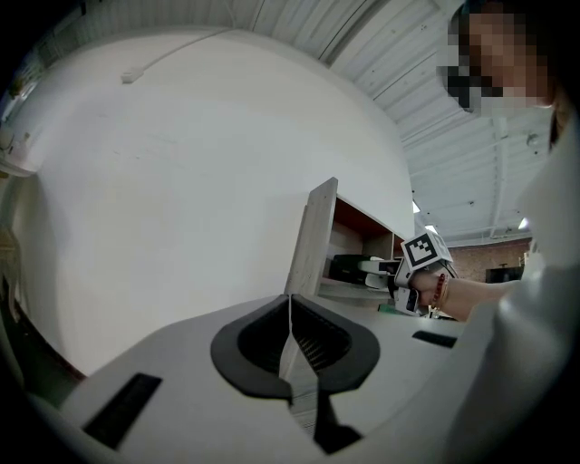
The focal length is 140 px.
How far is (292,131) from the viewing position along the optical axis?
0.475 m

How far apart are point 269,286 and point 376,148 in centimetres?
103.9

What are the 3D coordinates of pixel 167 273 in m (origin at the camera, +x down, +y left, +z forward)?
(0.107, 0.306, 0.267)

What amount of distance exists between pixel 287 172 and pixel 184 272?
42.5 cm

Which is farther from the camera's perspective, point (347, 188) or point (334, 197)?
point (347, 188)

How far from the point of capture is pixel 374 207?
62.6cm

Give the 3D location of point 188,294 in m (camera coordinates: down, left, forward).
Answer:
(0.161, 0.255, 0.283)

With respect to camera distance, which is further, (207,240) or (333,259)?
(333,259)

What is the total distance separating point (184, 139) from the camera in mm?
310

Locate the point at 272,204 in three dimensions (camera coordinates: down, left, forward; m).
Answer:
(-0.079, 0.052, 0.405)

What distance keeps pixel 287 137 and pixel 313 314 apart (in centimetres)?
56.1

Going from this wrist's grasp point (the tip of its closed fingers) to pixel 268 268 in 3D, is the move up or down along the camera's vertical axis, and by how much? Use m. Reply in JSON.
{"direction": "down", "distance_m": 0.055}

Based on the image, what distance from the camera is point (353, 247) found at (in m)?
0.522

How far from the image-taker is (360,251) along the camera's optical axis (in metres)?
0.537

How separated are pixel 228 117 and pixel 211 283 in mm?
536

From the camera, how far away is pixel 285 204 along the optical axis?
423 mm

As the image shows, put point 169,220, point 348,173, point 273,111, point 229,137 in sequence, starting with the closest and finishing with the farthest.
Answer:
1. point 169,220
2. point 229,137
3. point 273,111
4. point 348,173

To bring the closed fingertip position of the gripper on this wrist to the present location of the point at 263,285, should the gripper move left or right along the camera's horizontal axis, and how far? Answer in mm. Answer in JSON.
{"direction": "left", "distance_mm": 81}

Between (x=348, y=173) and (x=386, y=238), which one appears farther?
(x=348, y=173)

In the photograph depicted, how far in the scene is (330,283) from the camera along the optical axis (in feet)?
0.972

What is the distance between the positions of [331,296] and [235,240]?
0.373 m

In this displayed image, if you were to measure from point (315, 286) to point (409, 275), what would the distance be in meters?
0.188

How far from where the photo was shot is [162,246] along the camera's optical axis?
0.888ft

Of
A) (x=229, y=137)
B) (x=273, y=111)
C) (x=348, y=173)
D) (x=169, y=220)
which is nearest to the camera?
(x=169, y=220)

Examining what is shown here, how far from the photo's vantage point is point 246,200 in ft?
1.227

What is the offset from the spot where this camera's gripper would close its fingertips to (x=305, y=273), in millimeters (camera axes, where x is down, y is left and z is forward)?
(52, -32, 218)

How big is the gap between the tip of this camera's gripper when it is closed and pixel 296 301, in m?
0.013
